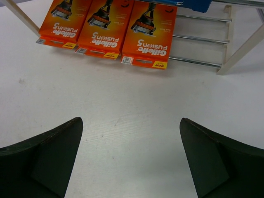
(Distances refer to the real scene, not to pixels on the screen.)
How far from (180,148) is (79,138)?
25.0 centimetres

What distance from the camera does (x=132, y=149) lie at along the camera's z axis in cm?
34.3

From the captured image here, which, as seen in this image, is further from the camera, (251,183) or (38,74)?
(38,74)

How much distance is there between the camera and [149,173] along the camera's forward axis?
0.326m

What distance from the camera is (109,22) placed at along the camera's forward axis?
1.197 feet

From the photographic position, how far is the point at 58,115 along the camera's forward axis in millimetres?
379

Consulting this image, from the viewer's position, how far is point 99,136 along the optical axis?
35.7 cm

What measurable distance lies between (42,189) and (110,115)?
0.281 metres

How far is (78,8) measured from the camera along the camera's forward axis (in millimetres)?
384

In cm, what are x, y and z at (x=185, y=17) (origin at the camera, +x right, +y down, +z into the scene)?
(13.7, -20.6, 40.8)

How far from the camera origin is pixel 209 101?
35.1cm

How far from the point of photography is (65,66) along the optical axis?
0.411 meters

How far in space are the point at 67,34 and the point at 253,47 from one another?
0.364 meters

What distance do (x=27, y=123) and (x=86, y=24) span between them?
272mm

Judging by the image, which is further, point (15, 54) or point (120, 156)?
point (15, 54)

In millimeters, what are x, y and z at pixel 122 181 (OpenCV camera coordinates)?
(-17, 169, 328)

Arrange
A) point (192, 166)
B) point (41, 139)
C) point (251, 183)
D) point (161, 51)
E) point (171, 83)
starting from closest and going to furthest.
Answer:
1. point (251, 183)
2. point (41, 139)
3. point (192, 166)
4. point (161, 51)
5. point (171, 83)
